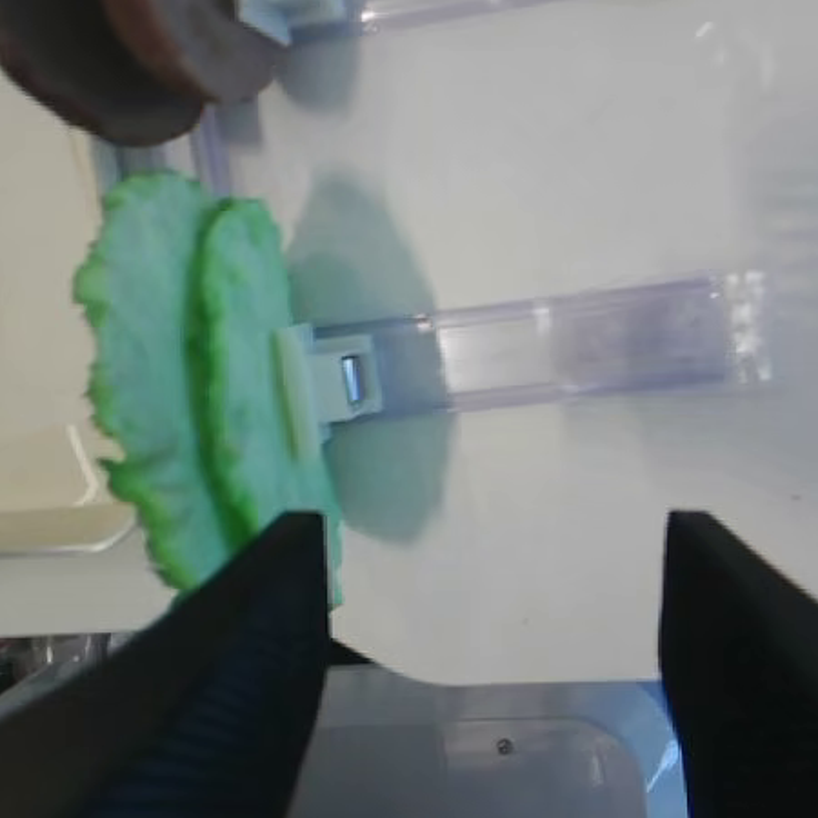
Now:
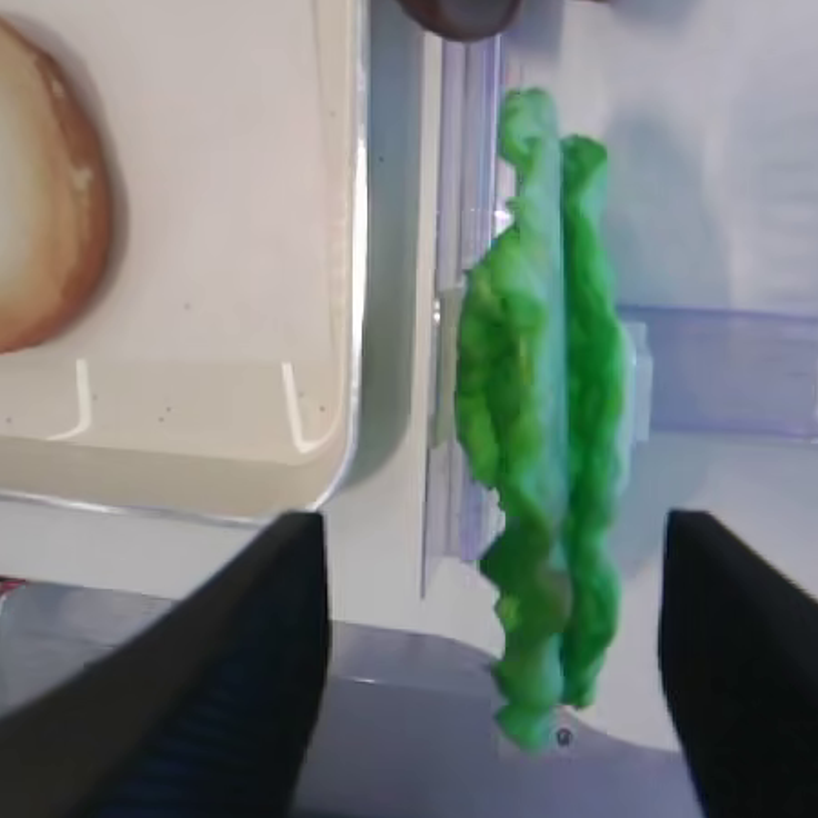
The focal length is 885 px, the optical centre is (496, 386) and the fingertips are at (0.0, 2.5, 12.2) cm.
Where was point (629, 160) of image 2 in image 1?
[332, 212]
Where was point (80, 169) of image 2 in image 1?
out of view
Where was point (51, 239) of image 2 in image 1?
out of view
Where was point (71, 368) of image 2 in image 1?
out of view
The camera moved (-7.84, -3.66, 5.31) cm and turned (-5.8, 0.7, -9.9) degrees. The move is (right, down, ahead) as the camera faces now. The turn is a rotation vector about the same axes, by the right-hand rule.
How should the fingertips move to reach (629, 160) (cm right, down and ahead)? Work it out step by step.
Same point in image 1: (332, 212)
Lens distortion: small
With the camera's turn undone = (332, 212) rotated by (5.8, -0.7, 9.9) degrees = (357, 89)
Shift in x = 357 - 629 = -272 px
Pixels from centre = 357 - 496 = -139 px
Depth = (focal length * move right - pixels from centre * move ahead) / shift = (885 * (-7.84) - (-139) * 5.31) / (-272) = (-6938.4 - (-738.09)) / (-272) = -6200.31 / (-272) = 22.8 cm
Right of the camera = (x - centre x) * depth / focal length = (629 - 496) * 22.8 / 885 = 3.4 cm
Down from the camera = (y - centre y) * depth / focal length = (160 - 386) * 22.8 / 885 = -5.8 cm
Offset = (right, down, depth) - fingertips = (3.4, -5.8, 22.8) - (0.0, 2.5, 12.2) = (3.4, -8.3, 10.6) cm
Would the fingertips close on that exact spot? no
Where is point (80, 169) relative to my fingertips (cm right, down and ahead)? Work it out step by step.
Same point in image 1: out of view, so can't triangulate
Depth by eye ≈ 24.6 cm
Right of the camera ≈ -11.4 cm
Down from the camera ≈ -6.0 cm
Offset = (right, down, depth) - fingertips = (-11.4, -6.0, 24.6) - (0.0, 2.5, 12.2) = (-11.4, -8.5, 12.4) cm
Would the fingertips close on that exact spot? no
